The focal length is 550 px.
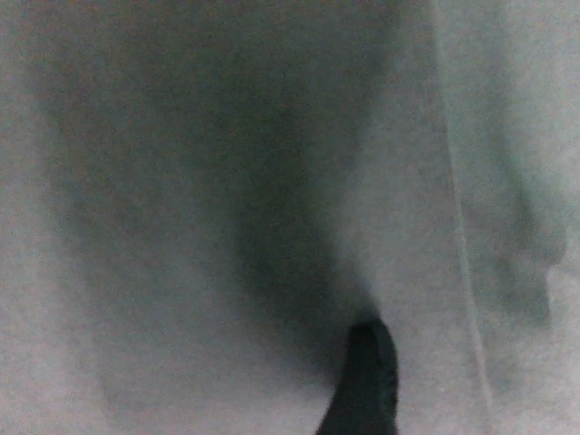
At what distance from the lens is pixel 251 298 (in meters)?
0.130

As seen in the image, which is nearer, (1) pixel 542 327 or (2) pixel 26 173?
(2) pixel 26 173

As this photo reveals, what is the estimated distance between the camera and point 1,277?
0.120m

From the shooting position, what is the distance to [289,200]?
129mm

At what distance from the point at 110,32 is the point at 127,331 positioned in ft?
0.214

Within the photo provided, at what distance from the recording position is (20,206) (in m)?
0.119

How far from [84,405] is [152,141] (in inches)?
2.40

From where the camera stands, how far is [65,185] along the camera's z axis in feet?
0.396

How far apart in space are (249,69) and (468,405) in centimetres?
10.2

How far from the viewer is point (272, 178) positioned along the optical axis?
0.128m

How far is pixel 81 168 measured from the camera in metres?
0.121

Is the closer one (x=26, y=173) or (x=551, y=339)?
(x=26, y=173)

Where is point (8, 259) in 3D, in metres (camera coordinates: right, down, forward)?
(-0.060, 0.009, 0.120)

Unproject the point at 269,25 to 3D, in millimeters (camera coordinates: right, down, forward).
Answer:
(-5, -44, 126)

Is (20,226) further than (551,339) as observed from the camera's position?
No

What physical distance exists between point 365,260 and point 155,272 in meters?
0.050

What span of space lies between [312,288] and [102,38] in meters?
0.072

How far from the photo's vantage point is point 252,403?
5.20 inches

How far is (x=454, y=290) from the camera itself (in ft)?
0.457

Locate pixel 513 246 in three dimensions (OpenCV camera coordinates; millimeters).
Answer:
(58, 8, 141)

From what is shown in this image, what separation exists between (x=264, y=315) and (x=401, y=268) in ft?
0.119
